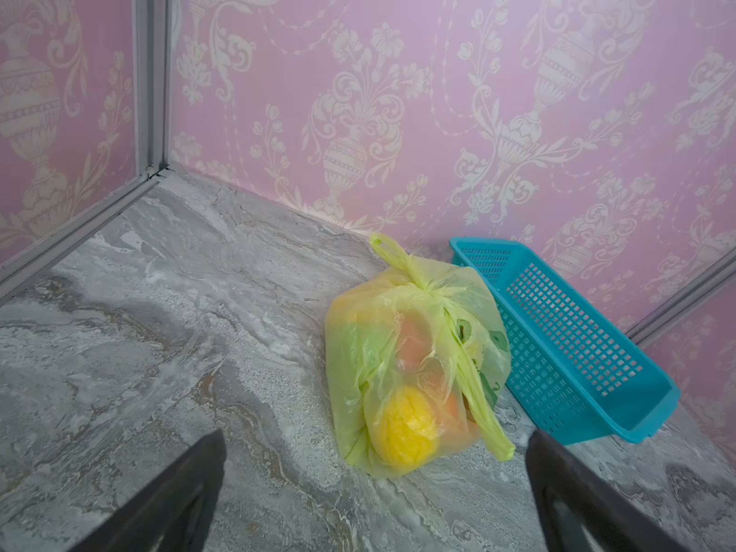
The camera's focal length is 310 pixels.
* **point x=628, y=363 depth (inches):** 20
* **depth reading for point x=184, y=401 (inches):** 12
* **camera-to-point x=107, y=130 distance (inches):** 18
